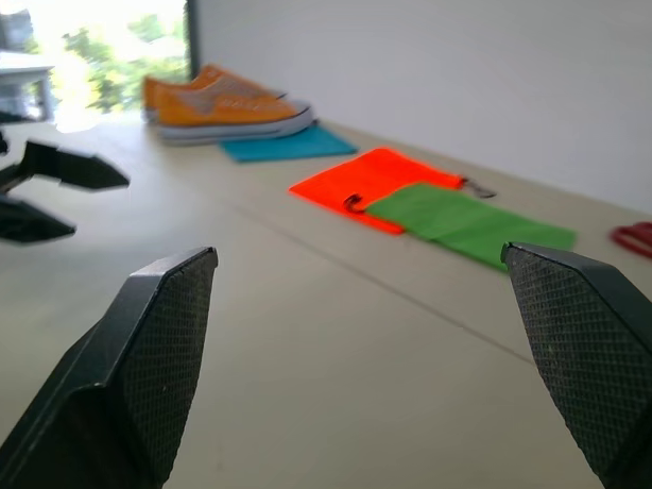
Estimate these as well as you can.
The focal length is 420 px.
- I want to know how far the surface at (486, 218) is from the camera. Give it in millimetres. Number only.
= 491
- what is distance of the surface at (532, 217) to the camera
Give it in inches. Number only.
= 20
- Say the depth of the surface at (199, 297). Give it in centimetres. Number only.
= 9
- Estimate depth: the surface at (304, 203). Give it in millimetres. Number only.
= 501
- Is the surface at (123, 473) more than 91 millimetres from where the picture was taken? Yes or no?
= No
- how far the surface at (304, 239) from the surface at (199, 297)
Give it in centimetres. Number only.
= 34
